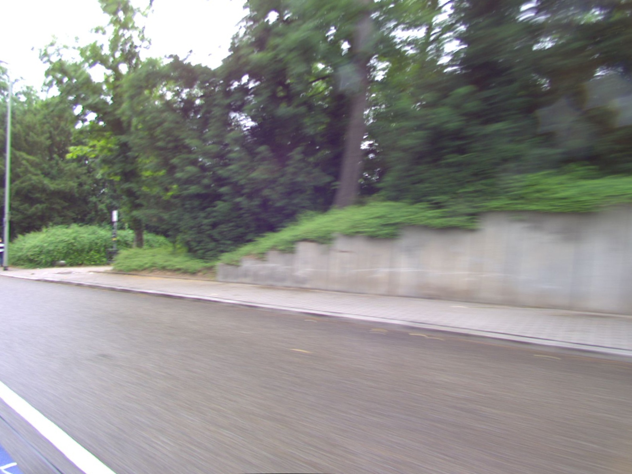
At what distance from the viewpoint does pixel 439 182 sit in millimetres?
7860

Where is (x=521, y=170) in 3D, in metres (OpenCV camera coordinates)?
(3.59, -1.14, 7.19)

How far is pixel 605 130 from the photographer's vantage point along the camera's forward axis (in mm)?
7249

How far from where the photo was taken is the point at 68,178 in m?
24.4

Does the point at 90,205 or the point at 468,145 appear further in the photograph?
the point at 90,205

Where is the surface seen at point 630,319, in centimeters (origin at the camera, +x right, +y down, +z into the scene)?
(458, 117, 611)

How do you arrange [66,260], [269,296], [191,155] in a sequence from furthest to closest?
[66,260], [191,155], [269,296]

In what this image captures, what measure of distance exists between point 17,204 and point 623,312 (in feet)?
92.2

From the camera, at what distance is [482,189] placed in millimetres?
7526

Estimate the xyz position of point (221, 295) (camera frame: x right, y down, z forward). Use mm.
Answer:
(-2180, 1315, 8930)

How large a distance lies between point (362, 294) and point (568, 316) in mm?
3756

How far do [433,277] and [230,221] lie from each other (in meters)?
6.63

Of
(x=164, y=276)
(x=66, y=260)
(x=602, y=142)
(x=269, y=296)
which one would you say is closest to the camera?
(x=602, y=142)

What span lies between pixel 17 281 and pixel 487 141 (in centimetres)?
1696

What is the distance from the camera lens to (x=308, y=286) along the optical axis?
32.0 feet

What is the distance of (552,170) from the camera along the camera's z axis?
6.90 m

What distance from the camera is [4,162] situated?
2270 cm

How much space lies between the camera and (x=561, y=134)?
8.19 m

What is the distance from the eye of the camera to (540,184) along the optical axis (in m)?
7.00

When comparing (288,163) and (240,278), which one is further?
(288,163)

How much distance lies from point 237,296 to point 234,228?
3477mm

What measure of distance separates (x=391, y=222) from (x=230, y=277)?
209 inches

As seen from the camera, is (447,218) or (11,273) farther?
(11,273)
